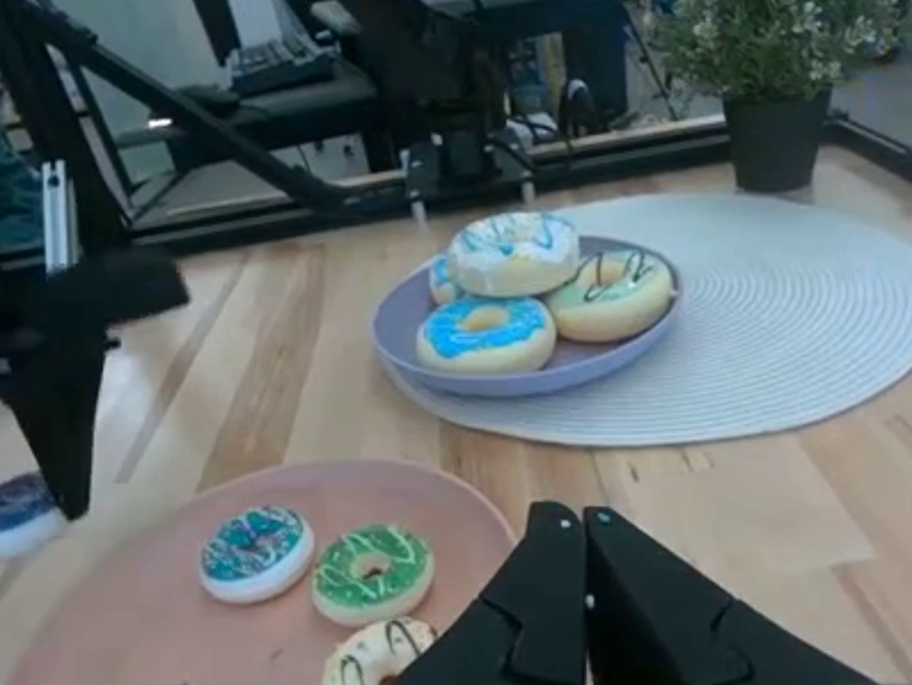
Question: i wonder if the white-iced donut @ (514, 253) is wider than 10 cm
Answer yes or no.
Answer: no

Question: What is the depth value of the white placemat? Give it in cm. Round it.
Answer: 45 cm

Question: Edge to edge, how wide is the green donut @ (376, 564)? Give it in cm. Round it.
Answer: 5 cm

